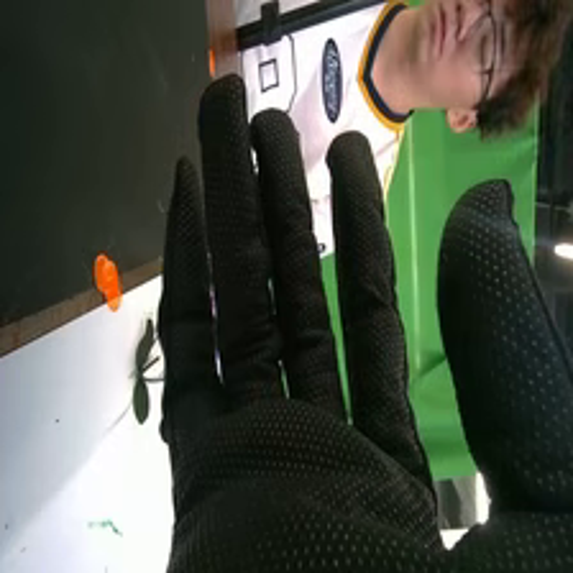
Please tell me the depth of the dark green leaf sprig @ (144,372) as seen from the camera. It's roughly 0.199 m from the lens.
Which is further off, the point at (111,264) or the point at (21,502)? The point at (111,264), I'd say.
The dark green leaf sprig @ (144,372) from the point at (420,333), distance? I get 1.333 m.
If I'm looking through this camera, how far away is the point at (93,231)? The point at (93,231) sits about 0.164 m away.
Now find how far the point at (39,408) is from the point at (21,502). Estimated: 0.022 m.
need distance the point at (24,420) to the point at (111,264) Roughly 0.065 m in a straight line.
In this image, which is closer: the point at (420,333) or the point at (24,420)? I'd say the point at (24,420).
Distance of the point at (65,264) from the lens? It's 0.146 m away.
